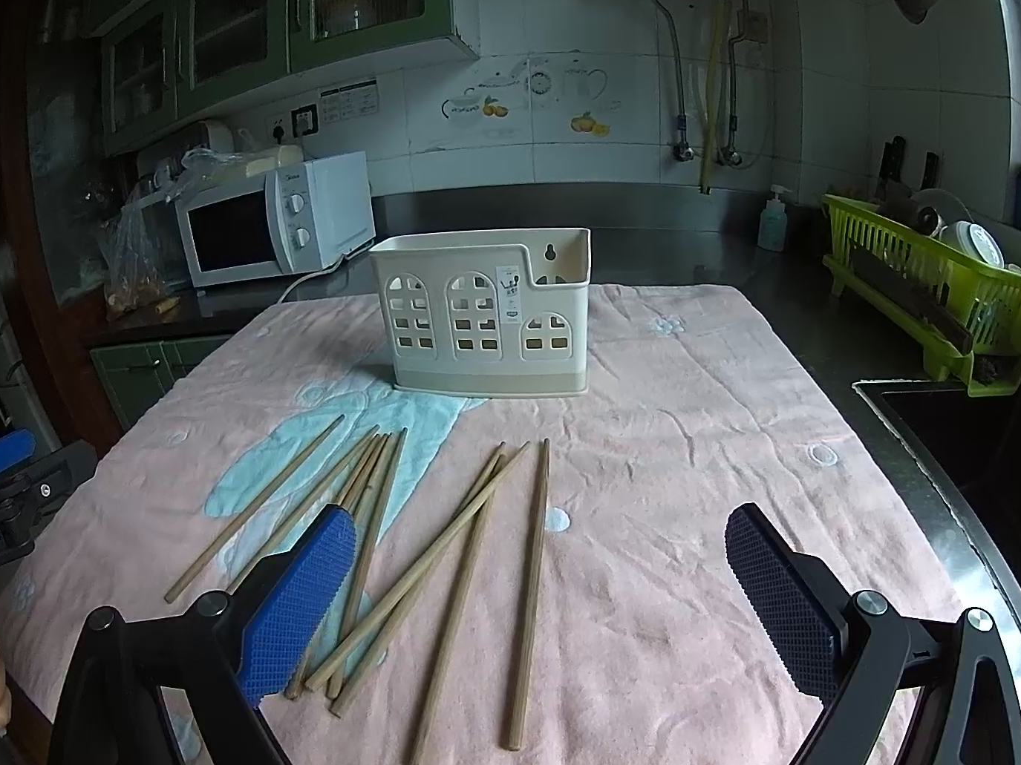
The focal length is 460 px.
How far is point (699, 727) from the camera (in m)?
0.16
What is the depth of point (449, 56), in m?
0.87
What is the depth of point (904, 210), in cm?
55.4
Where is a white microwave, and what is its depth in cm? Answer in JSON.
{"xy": [292, 218], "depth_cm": 82.1}
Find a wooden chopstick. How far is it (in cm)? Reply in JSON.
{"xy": [514, 737], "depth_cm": 16.8}
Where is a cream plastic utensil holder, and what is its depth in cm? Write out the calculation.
Pixel: (485, 312)
Opposite edges: (382, 312), (586, 312)
Size in the image = 586 - 382 = 204 px
Actual size ≈ 18.7 cm
Depth = focal length · actual size / size in the image = 460 · 18.7 / 204 = 42.2 cm
